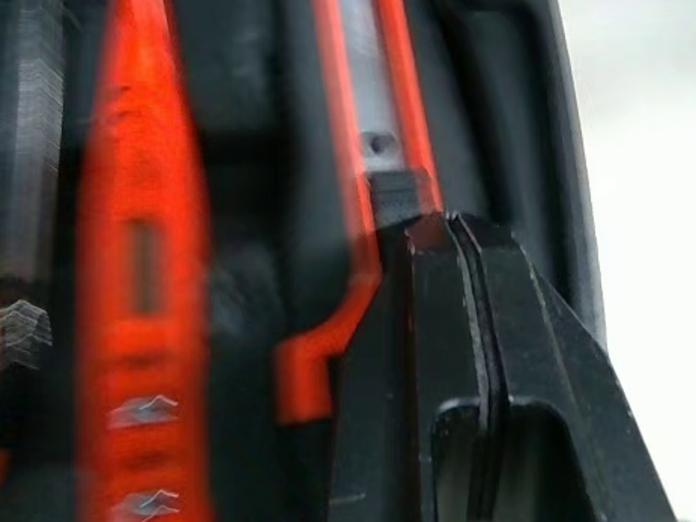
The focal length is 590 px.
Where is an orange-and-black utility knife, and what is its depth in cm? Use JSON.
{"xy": [143, 223], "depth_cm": 9.3}
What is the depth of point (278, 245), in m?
0.097
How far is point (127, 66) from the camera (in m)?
0.099
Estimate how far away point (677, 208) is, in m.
0.115
